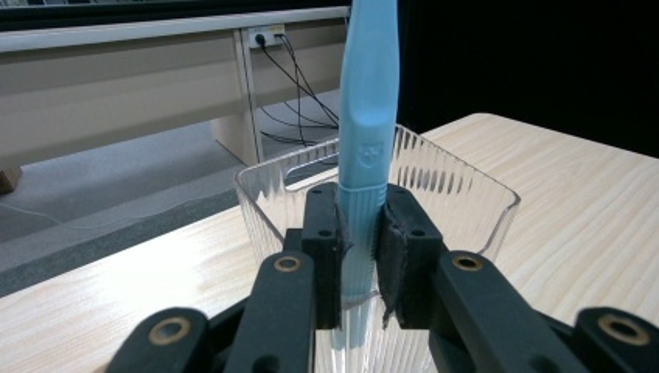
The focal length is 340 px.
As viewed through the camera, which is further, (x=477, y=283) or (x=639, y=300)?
(x=639, y=300)

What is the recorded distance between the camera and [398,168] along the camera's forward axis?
0.701ft

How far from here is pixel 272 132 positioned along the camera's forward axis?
203.3 cm

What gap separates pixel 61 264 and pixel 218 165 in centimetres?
84.3

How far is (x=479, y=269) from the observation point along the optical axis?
0.228ft

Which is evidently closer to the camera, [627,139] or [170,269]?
[170,269]

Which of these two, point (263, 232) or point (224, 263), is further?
point (224, 263)

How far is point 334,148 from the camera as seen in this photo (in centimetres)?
19.2

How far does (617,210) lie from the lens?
0.32 meters

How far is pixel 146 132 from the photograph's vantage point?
1343 millimetres

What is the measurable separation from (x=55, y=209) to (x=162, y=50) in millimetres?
949

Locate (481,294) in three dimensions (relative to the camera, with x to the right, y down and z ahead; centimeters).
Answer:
(2.8, 2.0, 6.2)

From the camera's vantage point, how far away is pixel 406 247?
2.99 inches

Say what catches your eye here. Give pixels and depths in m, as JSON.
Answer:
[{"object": "container", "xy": [459, 187], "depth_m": 0.181}, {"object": "light blue toothbrush", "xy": [367, 117], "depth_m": 0.081}]

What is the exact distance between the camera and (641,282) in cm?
24.6

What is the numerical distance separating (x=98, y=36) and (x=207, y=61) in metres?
0.38

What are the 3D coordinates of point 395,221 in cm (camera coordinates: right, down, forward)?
(1.7, 0.9, 8.5)

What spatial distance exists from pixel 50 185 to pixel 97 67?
0.95 meters
